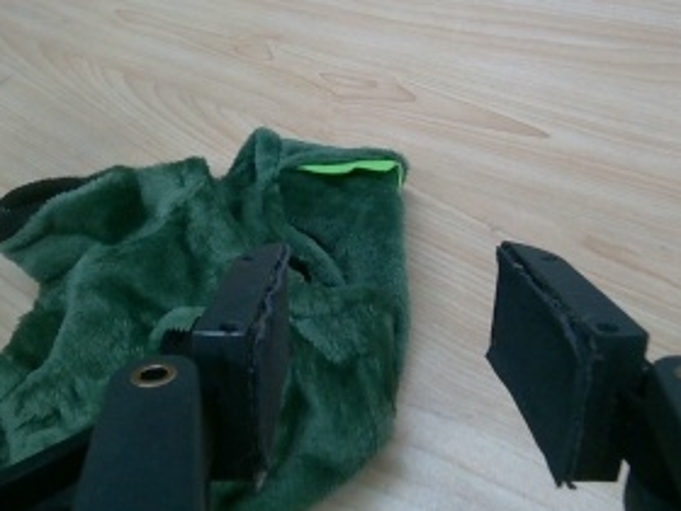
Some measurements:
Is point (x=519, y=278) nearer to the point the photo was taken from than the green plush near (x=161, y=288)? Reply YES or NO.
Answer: YES
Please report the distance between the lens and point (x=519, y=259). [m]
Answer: That's 0.093 m.
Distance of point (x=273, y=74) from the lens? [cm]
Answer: 31.4 cm.
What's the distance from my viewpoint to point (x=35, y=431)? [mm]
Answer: That's 169 mm.
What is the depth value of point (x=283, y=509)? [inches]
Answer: 6.0 in.
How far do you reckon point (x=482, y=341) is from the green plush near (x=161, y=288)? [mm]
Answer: Somewhere around 123 mm.
